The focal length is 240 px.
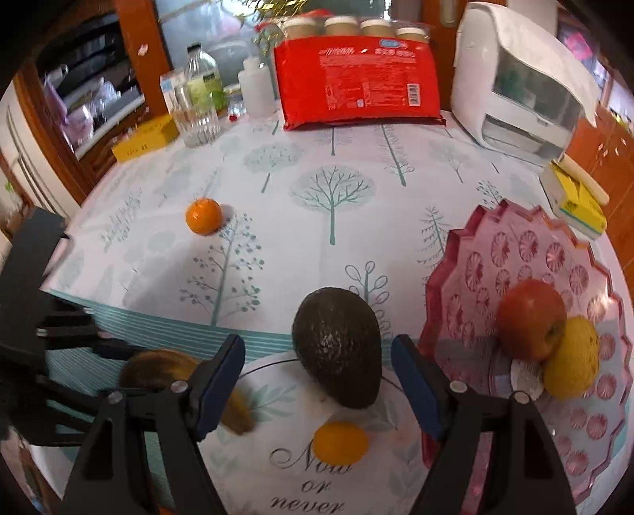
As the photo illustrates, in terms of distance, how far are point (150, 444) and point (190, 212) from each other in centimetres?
23.3

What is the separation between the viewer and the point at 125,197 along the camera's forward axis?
0.314 metres

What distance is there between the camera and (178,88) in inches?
14.09

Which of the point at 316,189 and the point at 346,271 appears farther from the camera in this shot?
the point at 316,189

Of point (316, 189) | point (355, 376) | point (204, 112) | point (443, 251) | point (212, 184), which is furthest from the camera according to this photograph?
point (204, 112)

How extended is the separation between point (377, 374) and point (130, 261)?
0.298 m

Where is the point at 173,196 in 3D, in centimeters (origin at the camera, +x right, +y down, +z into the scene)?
(-20.6, -10.9, 29.1)

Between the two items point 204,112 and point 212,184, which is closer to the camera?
point 212,184

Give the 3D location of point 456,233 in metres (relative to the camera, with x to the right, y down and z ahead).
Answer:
(0.089, -0.025, 0.137)

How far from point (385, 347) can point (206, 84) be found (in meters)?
0.548

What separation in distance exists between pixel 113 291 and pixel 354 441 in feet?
0.976

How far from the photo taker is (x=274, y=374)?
16.9cm

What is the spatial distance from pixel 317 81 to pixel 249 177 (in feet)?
0.612

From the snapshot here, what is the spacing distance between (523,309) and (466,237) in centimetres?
6.9

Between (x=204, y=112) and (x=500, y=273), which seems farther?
(x=204, y=112)

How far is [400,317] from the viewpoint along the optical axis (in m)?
0.186

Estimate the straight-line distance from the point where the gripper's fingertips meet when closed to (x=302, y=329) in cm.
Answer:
1.8

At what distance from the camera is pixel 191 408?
0.064m

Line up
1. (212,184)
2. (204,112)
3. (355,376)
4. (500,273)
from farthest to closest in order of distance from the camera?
(204,112), (212,184), (500,273), (355,376)

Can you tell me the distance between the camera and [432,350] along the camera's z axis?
0.105 meters

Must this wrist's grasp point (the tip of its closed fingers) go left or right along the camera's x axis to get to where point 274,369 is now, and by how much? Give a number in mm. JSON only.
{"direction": "left", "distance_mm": 34}

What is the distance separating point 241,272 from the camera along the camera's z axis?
0.217m

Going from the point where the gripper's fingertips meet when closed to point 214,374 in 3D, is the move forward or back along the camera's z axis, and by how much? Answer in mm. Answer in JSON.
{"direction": "back", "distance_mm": 49}

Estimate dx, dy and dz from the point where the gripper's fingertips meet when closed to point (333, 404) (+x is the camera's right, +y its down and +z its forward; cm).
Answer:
(1.0, 5.8, 2.7)

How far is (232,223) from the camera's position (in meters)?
0.250

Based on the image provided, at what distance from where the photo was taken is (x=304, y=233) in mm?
236

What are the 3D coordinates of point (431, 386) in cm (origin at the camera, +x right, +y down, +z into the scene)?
(4.0, 4.1, 7.3)
